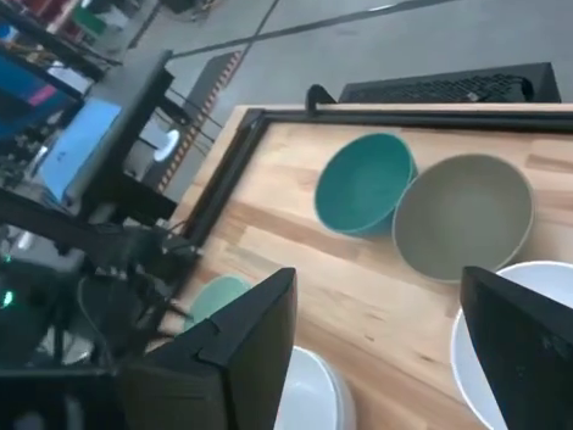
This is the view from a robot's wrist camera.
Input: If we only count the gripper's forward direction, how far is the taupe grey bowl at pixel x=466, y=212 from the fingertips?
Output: About 33.2 cm along the axis.
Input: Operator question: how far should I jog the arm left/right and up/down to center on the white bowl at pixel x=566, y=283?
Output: 18.4 cm to the right and 12.1 cm down, then it's aligned.
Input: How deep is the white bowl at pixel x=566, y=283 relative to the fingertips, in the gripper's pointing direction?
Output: Estimated 20.2 cm.
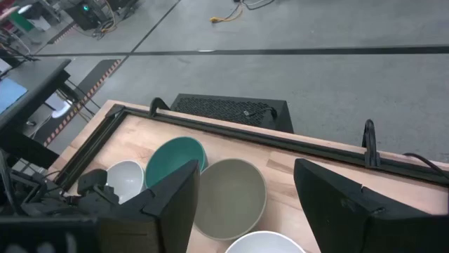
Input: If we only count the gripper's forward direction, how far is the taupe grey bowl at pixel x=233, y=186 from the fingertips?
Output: About 29.2 cm along the axis.
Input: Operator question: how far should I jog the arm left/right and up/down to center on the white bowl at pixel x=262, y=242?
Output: 4.9 cm to the right and 23.9 cm down, then it's aligned.
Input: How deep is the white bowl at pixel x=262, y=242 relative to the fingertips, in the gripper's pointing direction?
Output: Estimated 17.6 cm.
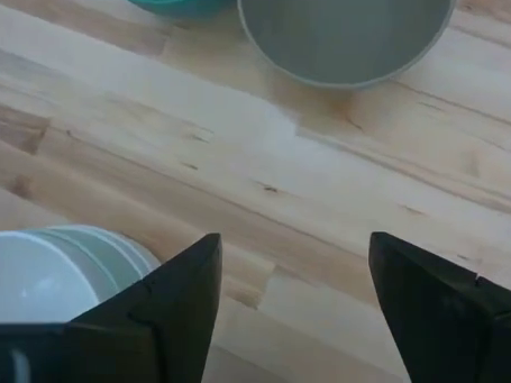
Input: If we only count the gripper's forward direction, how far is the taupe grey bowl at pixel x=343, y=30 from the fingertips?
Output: About 22.7 cm along the axis.
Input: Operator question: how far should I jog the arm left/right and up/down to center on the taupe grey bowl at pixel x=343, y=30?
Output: 5.7 cm to the right and 6.8 cm up, then it's aligned.
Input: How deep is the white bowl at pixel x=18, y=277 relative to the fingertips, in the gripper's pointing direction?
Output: Estimated 12.2 cm.
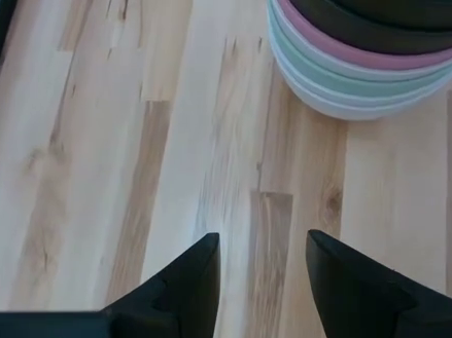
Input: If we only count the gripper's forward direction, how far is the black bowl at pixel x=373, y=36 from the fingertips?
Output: About 8.7 cm along the axis.
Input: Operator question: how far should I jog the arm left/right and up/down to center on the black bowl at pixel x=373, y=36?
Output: 6.1 cm to the right and 7.1 cm up, then it's aligned.
